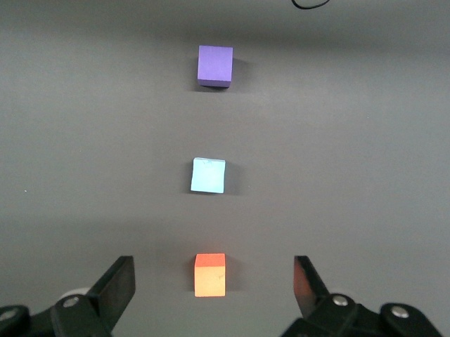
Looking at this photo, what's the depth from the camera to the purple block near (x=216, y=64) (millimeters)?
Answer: Its depth is about 498mm.
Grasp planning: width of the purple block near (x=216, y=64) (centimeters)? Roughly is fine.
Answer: Close to 6cm.
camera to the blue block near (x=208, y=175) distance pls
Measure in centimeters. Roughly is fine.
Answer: About 53cm.
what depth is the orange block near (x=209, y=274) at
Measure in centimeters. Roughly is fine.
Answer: Depth: 54cm.
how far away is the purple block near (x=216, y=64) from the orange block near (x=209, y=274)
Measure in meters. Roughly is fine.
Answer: About 0.40m, straight-line.
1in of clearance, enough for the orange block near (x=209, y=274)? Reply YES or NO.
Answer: NO.
